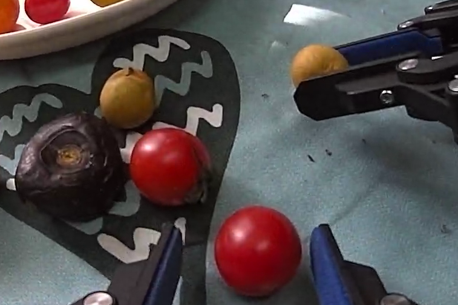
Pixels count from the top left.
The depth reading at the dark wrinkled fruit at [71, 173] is 128 mm.
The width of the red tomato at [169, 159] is 30 mm.
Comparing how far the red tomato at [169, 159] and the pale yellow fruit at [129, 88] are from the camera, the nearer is the red tomato.
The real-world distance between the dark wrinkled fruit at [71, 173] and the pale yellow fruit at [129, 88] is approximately 47 mm.
